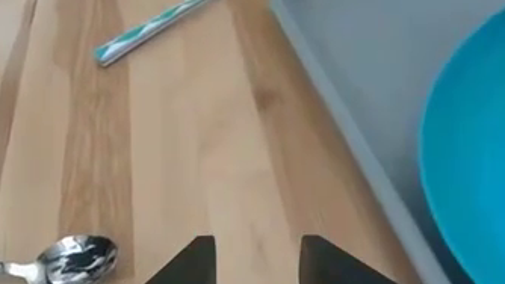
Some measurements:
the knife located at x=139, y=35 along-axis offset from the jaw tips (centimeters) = 32.1
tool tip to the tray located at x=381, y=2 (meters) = 0.342
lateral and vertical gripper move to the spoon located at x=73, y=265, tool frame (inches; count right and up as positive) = -3.3, -3.2
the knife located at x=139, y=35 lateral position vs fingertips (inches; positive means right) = -2.7
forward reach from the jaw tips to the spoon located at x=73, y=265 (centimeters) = 12.9
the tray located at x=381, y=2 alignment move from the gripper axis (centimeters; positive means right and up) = 12.4, 4.4
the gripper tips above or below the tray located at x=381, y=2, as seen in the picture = below
